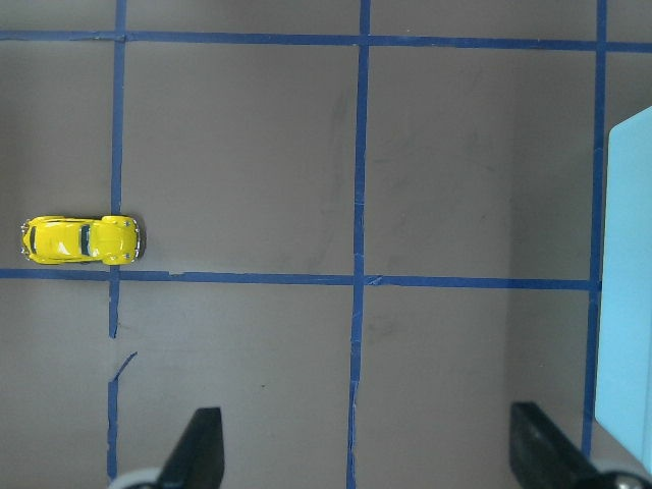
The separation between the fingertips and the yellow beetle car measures 39.7 centimetres.
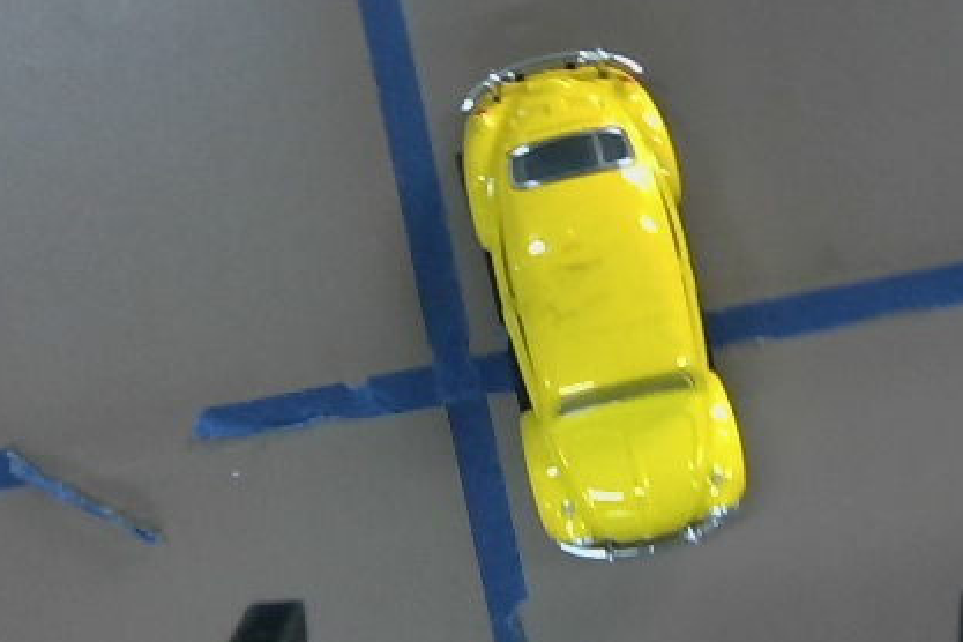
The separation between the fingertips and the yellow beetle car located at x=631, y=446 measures 6.6 centimetres.
